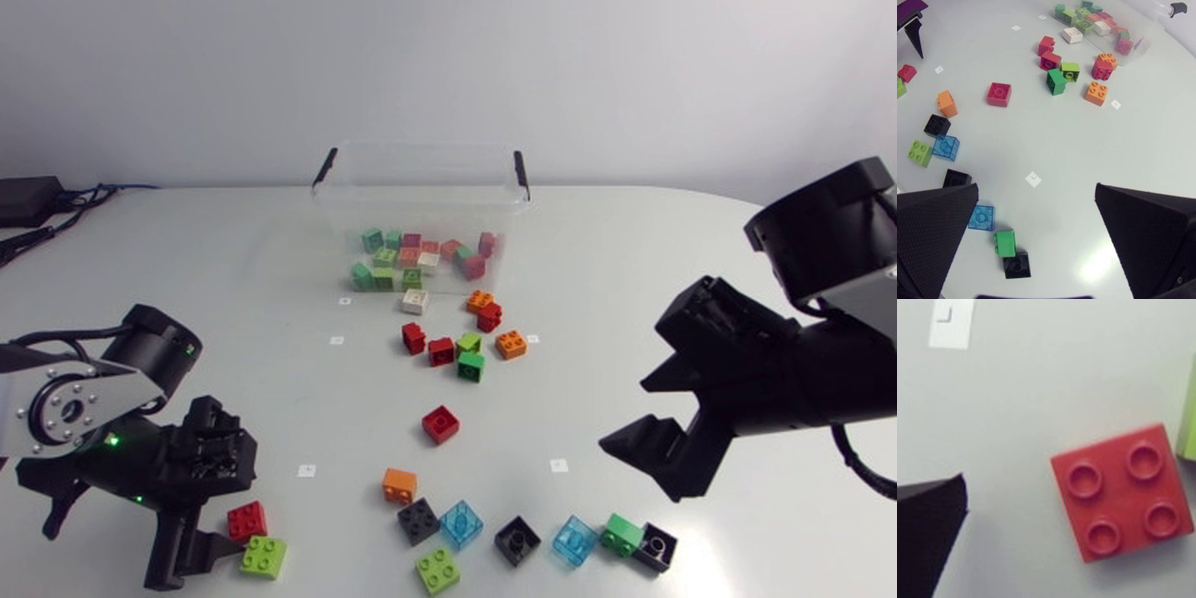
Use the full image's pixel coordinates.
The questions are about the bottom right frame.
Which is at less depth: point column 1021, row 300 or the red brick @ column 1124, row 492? red brick @ column 1124, row 492
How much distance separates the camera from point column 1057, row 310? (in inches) 4.9
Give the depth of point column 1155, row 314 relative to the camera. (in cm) 11.9
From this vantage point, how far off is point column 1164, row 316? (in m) 0.118
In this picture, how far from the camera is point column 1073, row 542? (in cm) 13.0
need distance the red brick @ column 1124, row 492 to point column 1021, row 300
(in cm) 6.9
